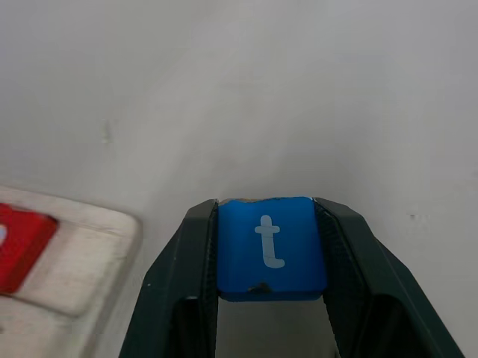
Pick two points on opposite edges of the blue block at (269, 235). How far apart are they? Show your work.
Physical size: about 3.0 cm
Edge pixels: (268, 199), (272, 300)
Size in the image = sqrt((272 - 268)^2 + (300 - 199)^2) = 101 px
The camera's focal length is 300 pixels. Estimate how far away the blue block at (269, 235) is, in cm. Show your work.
Distance from the camera = focal length * physical size / size in the image = 300 * 3.0 / 101 = 8.9 cm
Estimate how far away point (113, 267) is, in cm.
10.6
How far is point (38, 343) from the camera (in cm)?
9.3
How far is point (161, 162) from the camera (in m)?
0.135
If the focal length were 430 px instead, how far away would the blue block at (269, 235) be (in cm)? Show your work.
Distance from the camera = focal length * physical size / size in the image = 430 * 3.0 / 101 = 12.8 cm
